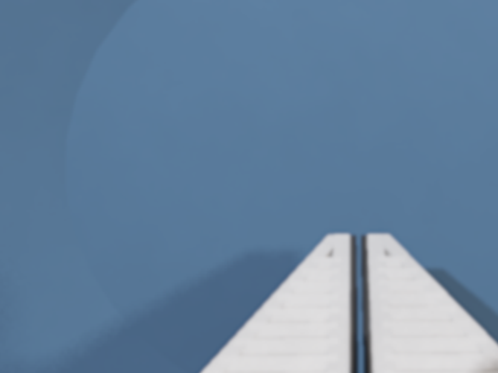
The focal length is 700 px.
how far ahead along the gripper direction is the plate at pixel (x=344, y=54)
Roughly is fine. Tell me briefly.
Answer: The plate at pixel (x=344, y=54) is 1 in ahead.
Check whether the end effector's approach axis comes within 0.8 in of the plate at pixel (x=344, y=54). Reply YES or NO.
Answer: NO
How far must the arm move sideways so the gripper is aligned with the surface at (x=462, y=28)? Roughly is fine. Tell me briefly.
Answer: 1 in to the right, roughly.
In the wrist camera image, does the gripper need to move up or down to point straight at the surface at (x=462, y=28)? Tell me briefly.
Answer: Up, in the image.
